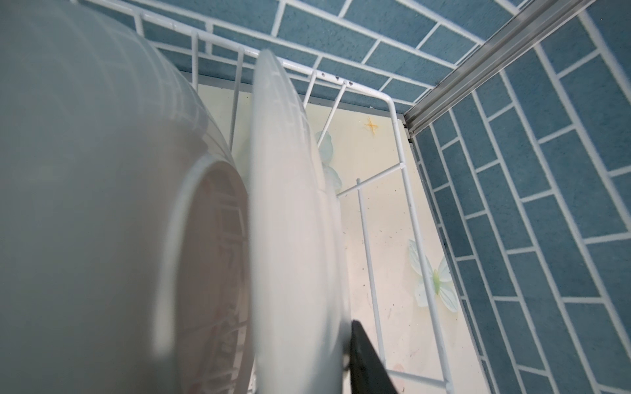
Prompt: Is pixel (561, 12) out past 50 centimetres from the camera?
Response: No.

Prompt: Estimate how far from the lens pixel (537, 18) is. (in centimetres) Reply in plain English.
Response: Seen from the camera, pixel (537, 18) lies at a depth of 27.5 centimetres.

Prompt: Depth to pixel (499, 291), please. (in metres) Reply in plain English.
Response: The z-distance from the camera to pixel (499, 291) is 0.345 metres.

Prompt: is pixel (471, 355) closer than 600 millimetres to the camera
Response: Yes.

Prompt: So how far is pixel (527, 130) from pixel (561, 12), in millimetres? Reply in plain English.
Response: The 3D distance between pixel (527, 130) and pixel (561, 12) comes to 125 millimetres.

